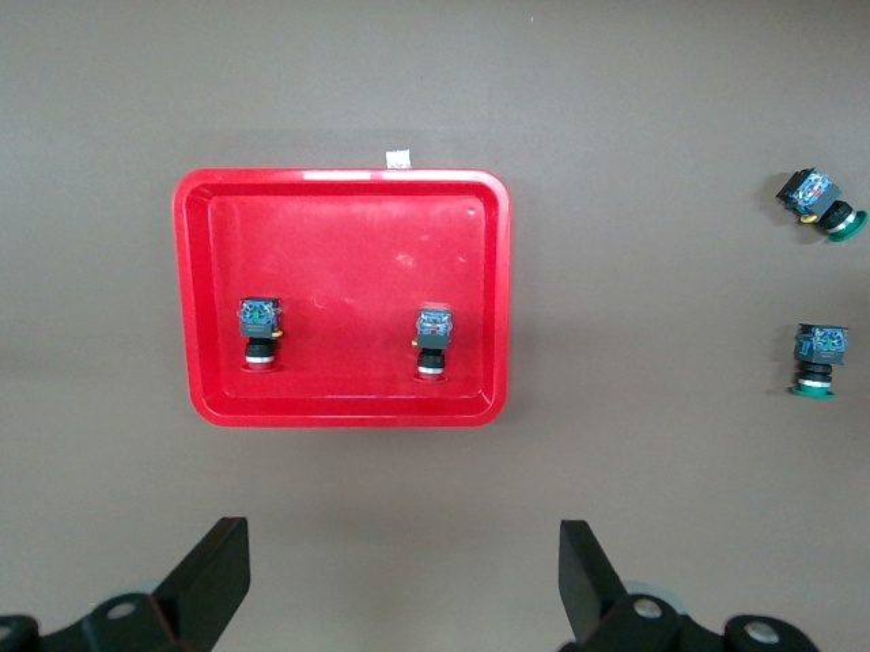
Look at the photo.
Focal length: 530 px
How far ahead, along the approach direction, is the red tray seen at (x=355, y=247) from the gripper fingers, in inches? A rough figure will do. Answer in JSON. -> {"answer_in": 15}
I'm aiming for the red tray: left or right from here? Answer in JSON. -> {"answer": "left"}
